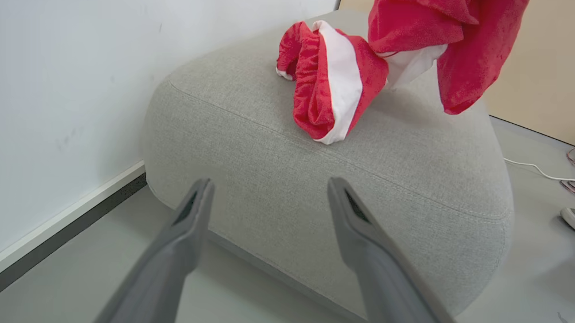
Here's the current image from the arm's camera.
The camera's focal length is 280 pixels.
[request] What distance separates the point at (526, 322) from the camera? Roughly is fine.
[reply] Roughly 60 centimetres.
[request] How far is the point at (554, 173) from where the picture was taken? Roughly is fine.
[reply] Roughly 114 centimetres.
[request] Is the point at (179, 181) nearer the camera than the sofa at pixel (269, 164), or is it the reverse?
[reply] The sofa at pixel (269, 164).
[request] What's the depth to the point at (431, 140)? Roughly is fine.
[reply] Roughly 38 centimetres.
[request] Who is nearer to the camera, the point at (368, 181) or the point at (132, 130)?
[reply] The point at (368, 181).
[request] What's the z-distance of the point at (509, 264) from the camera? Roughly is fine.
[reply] Roughly 72 centimetres.
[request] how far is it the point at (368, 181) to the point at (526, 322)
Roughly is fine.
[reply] Roughly 58 centimetres.
